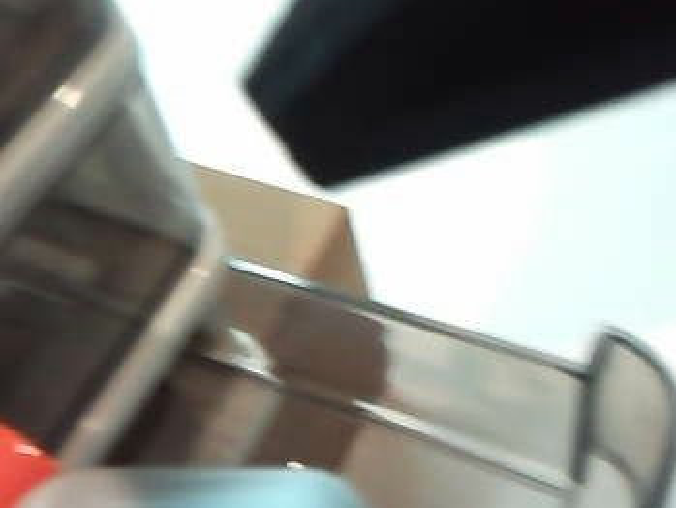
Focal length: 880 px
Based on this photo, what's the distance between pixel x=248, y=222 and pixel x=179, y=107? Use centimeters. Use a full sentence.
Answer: The distance of pixel x=248, y=222 from pixel x=179, y=107 is about 19.1 centimeters.
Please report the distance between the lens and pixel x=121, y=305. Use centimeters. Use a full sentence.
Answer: Along the camera's viewing axis, pixel x=121, y=305 is 14.9 centimeters out.
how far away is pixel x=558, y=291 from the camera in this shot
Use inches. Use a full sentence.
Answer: The camera is separated from pixel x=558, y=291 by 12.4 inches.
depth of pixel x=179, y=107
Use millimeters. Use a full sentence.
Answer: The distance between the lens and pixel x=179, y=107 is 412 millimeters.
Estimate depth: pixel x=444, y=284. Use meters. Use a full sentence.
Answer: The estimated depth of pixel x=444, y=284 from the camera is 0.325 meters.
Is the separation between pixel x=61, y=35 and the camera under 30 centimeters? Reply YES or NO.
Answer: YES
